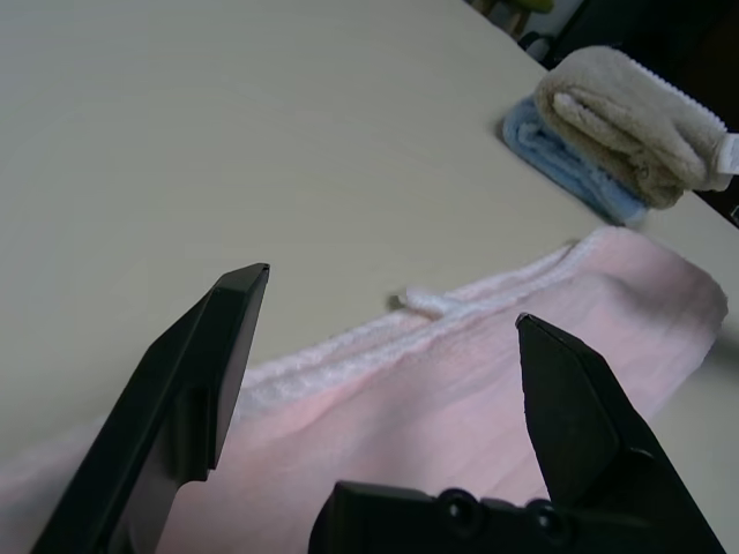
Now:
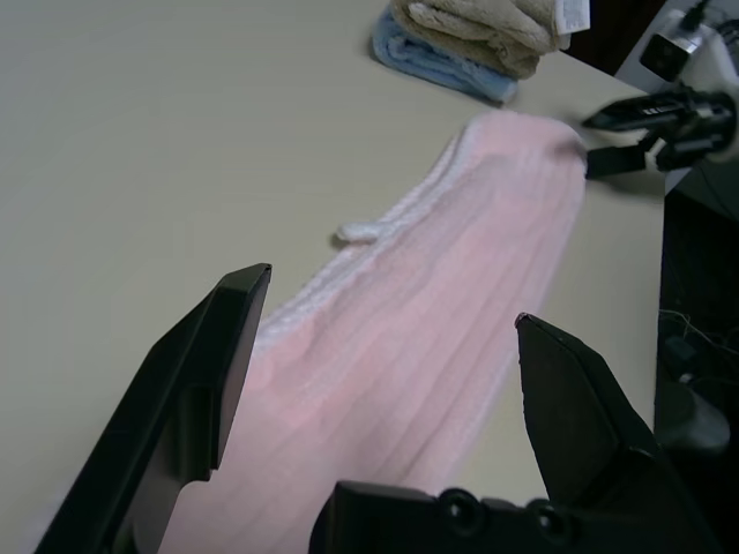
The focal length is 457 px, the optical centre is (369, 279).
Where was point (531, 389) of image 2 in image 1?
on the gripper
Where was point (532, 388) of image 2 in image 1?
on the gripper
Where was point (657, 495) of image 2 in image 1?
on the gripper
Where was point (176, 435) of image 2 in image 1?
on the gripper
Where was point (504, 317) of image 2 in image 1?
hidden
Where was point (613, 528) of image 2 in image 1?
on the gripper
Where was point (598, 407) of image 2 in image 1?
on the gripper
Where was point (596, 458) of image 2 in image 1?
on the gripper
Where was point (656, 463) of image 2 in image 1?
on the gripper
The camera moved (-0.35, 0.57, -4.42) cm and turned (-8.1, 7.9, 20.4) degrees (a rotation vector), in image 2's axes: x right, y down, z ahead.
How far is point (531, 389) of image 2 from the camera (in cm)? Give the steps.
Same point in image 1: it moves with the camera, so can't triangulate
Depth ≈ 11.6 cm
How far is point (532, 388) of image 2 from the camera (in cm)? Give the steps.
Same point in image 1: it moves with the camera, so can't triangulate
Depth ≈ 11.5 cm
